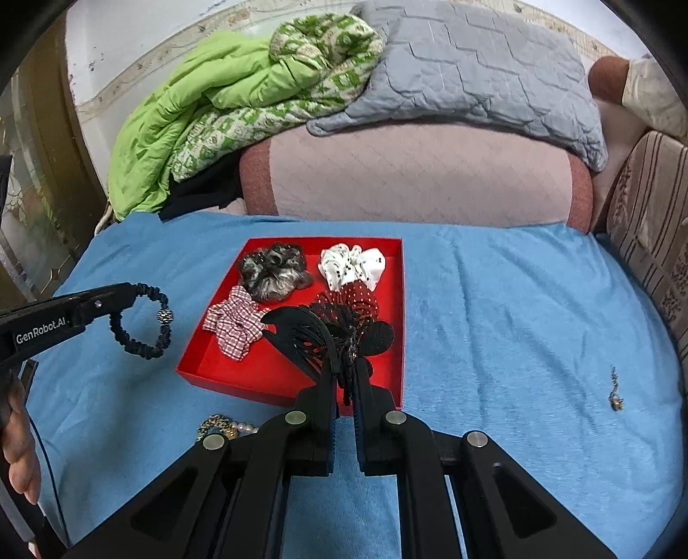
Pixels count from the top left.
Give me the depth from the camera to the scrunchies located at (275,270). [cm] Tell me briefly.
Roughly 33.1 centimetres.
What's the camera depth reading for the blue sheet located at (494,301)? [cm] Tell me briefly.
I'd estimate 30.3 centimetres.
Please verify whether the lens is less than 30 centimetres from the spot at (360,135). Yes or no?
no
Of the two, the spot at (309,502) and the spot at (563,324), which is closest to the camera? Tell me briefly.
Going with the spot at (309,502).
